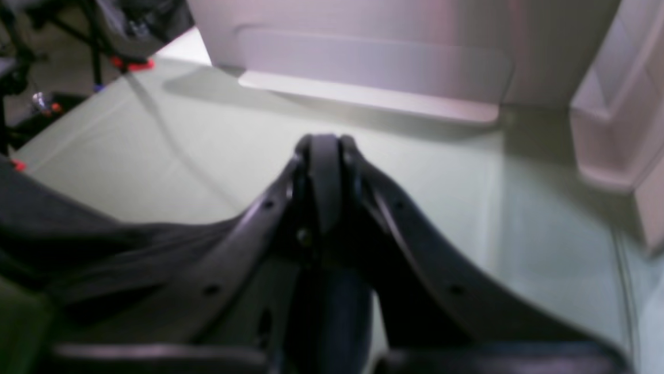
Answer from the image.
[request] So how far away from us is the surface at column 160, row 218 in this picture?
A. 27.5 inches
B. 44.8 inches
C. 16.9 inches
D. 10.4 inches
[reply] C
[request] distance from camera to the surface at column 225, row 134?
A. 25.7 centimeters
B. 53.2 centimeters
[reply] B
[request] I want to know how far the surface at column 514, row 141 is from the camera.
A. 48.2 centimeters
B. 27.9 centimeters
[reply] A
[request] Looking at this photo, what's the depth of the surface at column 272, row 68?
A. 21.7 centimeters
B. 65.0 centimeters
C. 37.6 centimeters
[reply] B
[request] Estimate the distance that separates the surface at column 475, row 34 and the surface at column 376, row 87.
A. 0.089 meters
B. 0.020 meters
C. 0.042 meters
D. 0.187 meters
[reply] D
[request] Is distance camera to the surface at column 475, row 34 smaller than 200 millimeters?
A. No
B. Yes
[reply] A
